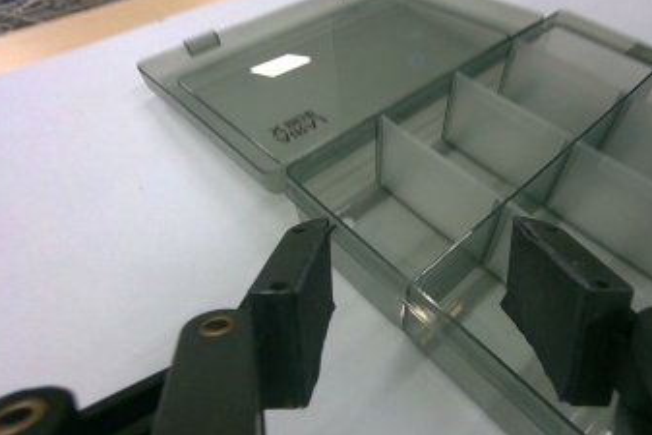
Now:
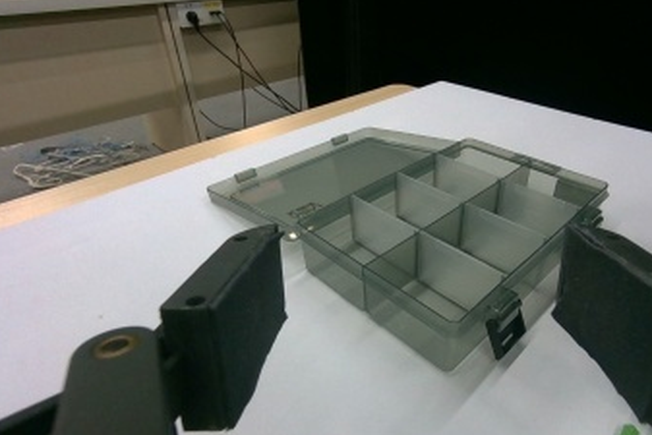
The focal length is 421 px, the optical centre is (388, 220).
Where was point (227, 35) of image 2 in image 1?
out of view
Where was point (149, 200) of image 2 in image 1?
[59, 93]
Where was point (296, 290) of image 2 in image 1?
hidden
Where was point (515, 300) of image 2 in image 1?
out of view
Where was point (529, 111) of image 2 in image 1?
out of view
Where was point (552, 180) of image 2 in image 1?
out of view
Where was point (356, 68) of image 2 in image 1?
out of view
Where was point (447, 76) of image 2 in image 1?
out of view
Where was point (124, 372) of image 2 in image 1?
on the gripper
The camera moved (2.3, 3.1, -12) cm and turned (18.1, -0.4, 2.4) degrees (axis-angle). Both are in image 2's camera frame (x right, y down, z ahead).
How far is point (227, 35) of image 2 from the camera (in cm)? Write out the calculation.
Same point in image 1: out of view, so can't triangulate
Estimated depth ~ 150.1 cm
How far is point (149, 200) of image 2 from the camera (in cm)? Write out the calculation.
Same point in image 1: (59, 93)
Lens distortion: small
Corrected for the turn = (59, 93) rotated by (-18.1, 0.4, -2.4) degrees = (74, 243)
Shift in x = 74 - 149 = -75 px
Pixels from centre = 74 - 388 = -314 px
Depth = (focal length * move right - pixels from centre * move ahead) / shift = (421 * 2.3 - (-314) * (-12)) / (-75) = (968.3 - 3768) / (-75) = -2799.7 / (-75) = 37.3 cm
